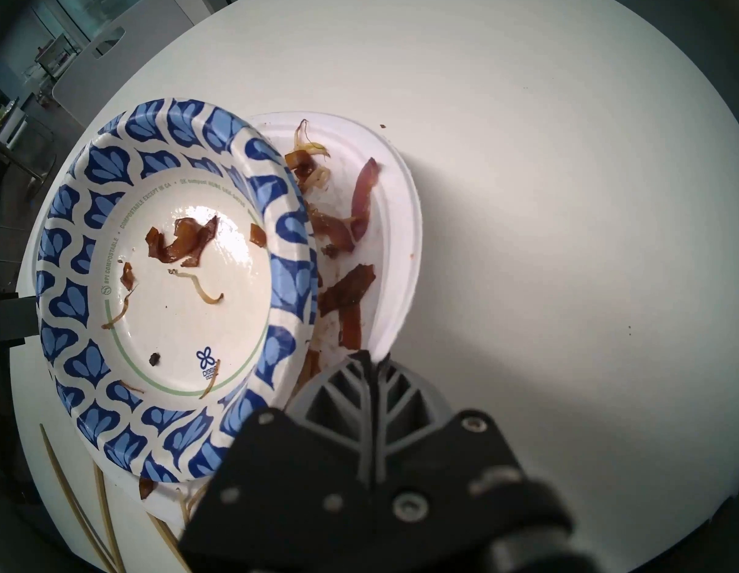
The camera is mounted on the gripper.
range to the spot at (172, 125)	12.7 cm
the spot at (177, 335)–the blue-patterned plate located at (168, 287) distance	3.0 cm
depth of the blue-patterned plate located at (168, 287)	16.5 cm
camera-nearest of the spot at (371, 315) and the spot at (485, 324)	the spot at (371, 315)
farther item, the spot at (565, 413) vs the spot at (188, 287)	the spot at (188, 287)
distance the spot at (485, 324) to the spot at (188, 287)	17.0 cm
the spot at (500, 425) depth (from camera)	14.4 cm
